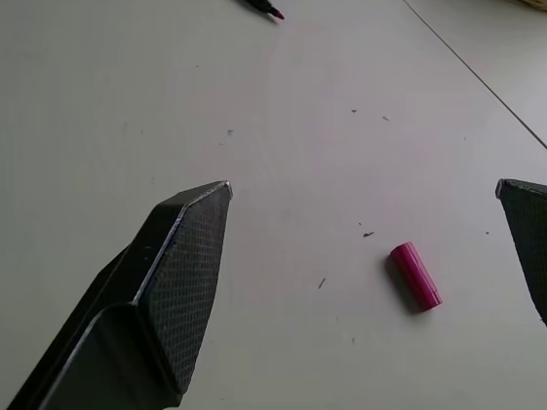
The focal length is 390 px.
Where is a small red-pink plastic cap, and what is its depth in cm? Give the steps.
Location: (404, 256)
Edges: (399, 247), (432, 307)
Span in the image = sqrt((432 - 399)**2 + (307 - 247)**2) = 68 px
Actual span ~ 3.3 cm
Depth = focal length * actual span / span in the image = 390 * 3.3 / 68 = 18.9 cm
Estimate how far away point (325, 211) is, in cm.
21.1
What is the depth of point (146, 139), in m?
0.211
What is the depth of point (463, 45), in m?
0.334
